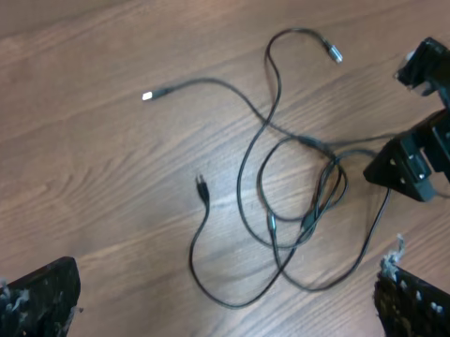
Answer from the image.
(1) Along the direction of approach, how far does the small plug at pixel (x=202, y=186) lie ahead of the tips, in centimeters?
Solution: 34.3 centimeters.
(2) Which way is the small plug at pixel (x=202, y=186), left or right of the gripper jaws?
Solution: Left.
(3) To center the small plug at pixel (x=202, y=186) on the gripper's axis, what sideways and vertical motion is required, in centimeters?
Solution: 4.4 centimeters left; 16.1 centimeters down.
